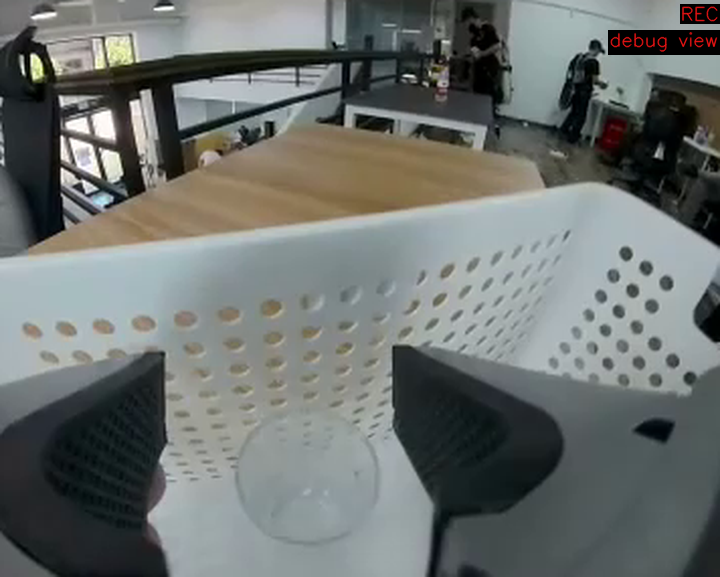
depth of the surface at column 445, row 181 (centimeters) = 72.2
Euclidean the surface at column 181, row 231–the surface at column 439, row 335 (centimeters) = 45.3
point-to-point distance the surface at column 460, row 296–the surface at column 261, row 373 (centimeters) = 10.6
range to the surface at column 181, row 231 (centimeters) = 45.2
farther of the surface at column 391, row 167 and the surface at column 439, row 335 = surface at column 391, row 167
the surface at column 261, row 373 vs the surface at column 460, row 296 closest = surface at column 261, row 373
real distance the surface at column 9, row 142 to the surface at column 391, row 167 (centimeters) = 112.4
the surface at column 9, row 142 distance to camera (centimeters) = 44.0
